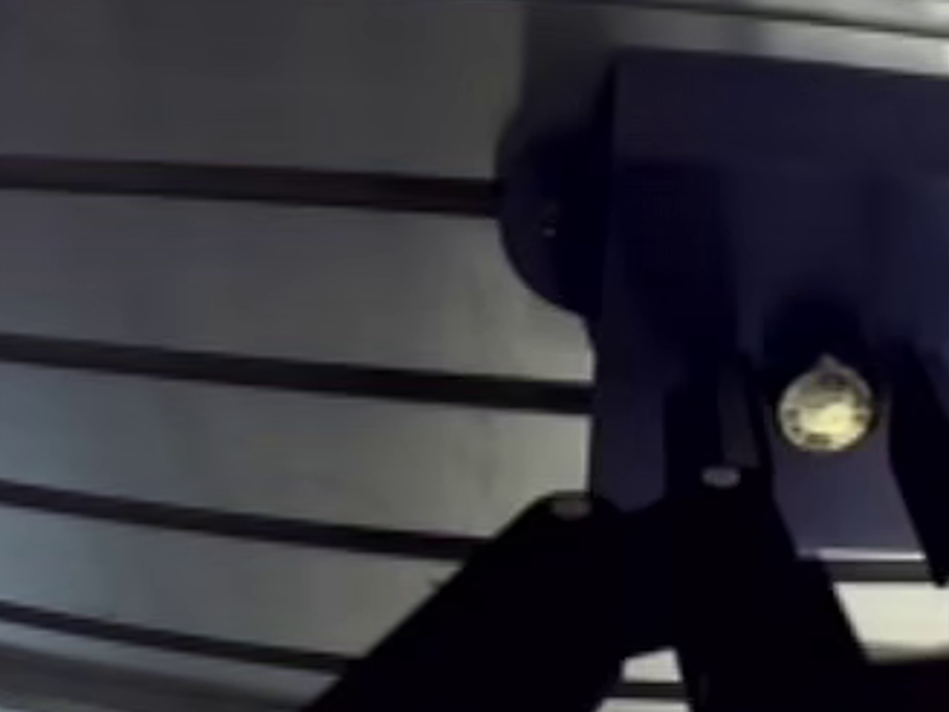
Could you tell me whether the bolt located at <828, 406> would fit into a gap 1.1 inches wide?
yep
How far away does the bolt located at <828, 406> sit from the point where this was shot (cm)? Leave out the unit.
17.6
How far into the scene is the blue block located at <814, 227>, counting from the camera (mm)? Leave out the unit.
172
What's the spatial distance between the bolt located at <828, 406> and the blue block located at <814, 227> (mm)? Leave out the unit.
29
